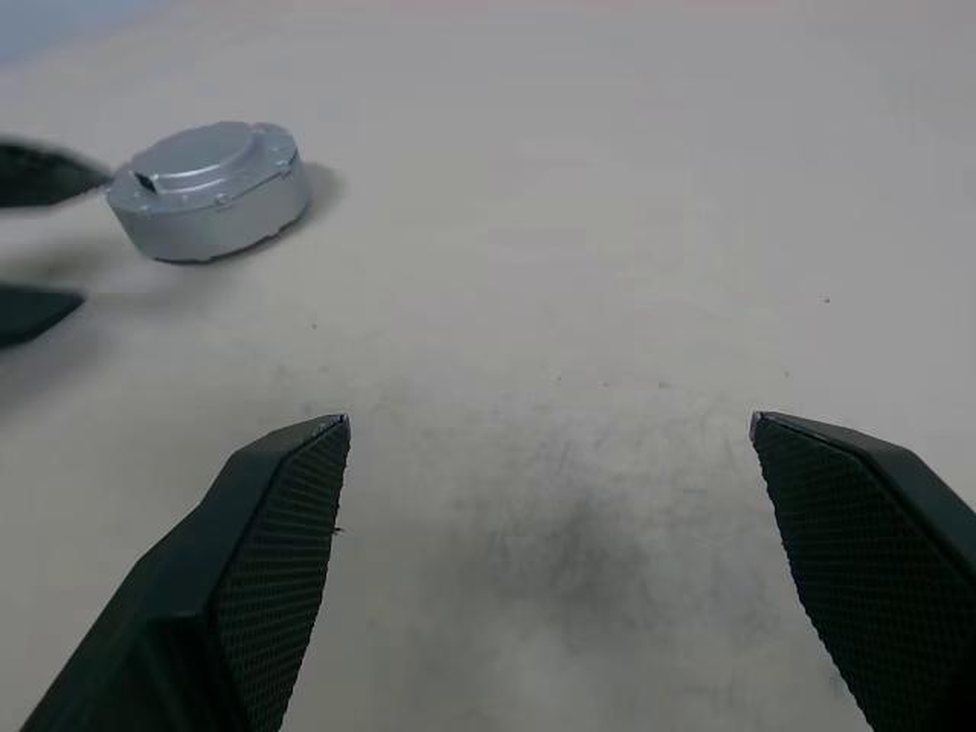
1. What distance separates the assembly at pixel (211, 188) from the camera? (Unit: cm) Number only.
24.6
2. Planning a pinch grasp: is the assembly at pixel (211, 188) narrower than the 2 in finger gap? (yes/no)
no
